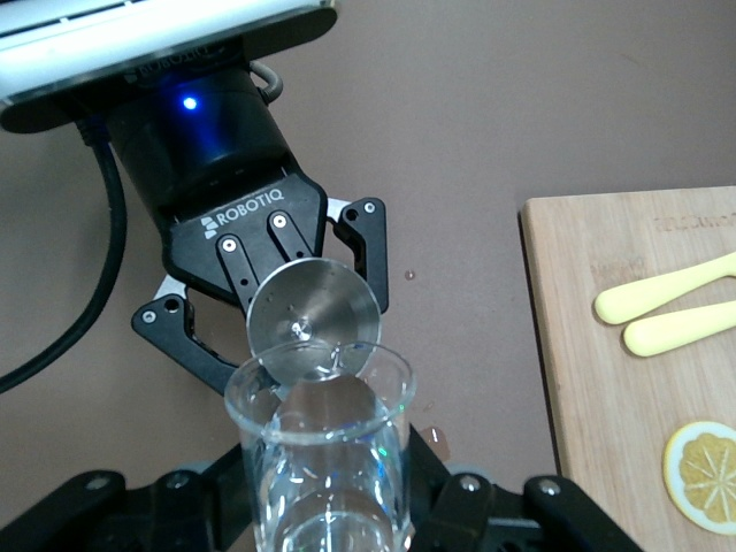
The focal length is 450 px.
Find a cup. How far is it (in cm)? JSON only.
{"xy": [323, 436], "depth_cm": 11.2}
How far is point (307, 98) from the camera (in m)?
0.347
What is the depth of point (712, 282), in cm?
28.2
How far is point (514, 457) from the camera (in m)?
0.274
